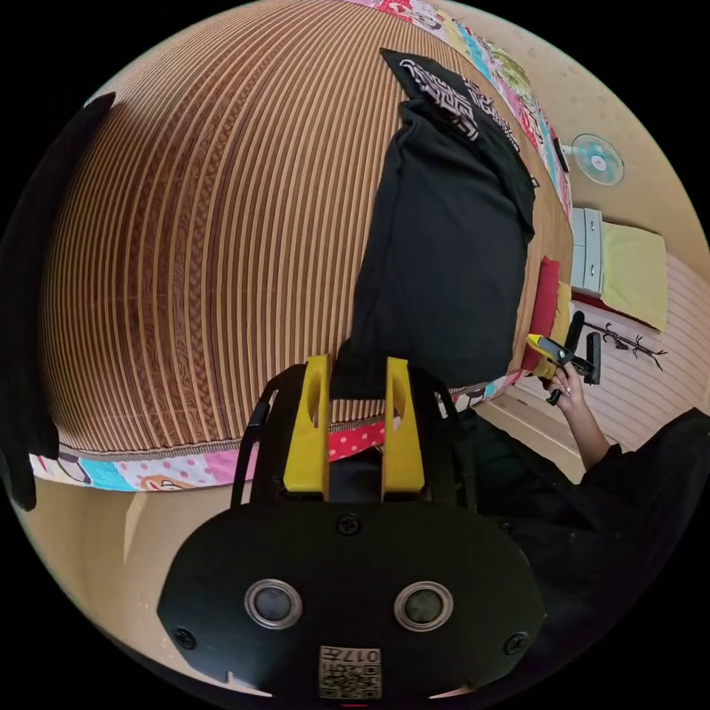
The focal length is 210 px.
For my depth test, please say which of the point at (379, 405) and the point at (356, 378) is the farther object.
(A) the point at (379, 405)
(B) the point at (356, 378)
(A)
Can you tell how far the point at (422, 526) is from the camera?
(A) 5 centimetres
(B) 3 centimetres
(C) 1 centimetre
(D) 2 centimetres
(A)
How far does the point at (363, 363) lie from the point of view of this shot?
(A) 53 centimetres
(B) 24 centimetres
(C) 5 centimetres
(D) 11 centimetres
(B)
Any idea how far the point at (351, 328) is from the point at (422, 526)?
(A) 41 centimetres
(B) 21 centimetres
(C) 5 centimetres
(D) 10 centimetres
(B)
